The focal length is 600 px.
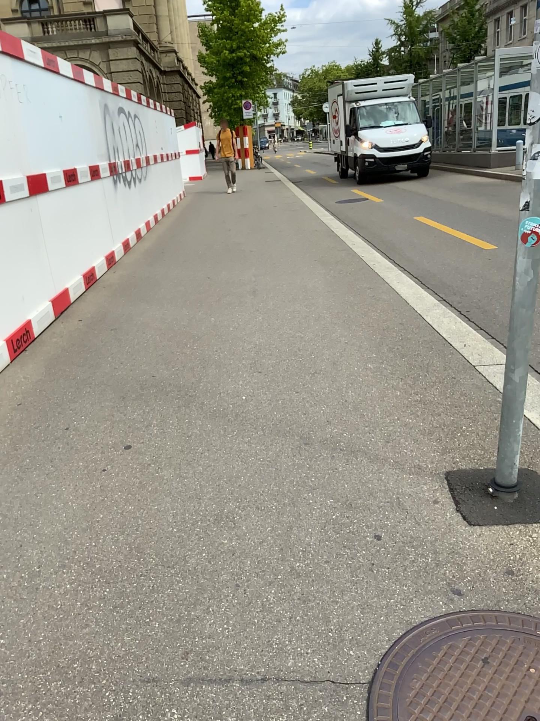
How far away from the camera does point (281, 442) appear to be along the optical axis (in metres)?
2.76

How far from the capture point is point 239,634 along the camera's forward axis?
67.7 inches

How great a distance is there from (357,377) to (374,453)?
0.87 meters

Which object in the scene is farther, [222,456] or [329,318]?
[329,318]

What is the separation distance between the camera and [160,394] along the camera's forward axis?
3340 mm

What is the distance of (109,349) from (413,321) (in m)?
2.19

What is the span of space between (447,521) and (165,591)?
101 cm

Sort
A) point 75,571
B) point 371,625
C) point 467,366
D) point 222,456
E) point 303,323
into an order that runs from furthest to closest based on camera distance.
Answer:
1. point 303,323
2. point 467,366
3. point 222,456
4. point 75,571
5. point 371,625

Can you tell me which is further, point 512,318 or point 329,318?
point 329,318

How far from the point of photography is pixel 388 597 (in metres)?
1.83

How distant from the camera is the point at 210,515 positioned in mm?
2254

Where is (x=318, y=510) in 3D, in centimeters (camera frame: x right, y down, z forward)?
(18, 57, 226)

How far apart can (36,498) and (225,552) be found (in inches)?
33.9

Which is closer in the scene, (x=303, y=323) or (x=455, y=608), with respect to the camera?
(x=455, y=608)

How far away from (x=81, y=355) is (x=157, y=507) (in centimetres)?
200

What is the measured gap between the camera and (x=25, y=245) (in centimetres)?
452

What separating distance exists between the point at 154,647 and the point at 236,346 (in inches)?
99.5

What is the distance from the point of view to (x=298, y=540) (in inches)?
82.6

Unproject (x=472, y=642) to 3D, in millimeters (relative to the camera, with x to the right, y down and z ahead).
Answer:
(556, 783, 1665)

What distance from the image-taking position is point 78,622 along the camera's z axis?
178cm

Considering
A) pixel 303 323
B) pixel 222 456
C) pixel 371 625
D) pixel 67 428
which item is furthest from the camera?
pixel 303 323

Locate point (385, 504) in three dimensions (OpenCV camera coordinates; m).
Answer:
(0.43, 0.55, 2.28)

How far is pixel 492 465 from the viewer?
2525 millimetres
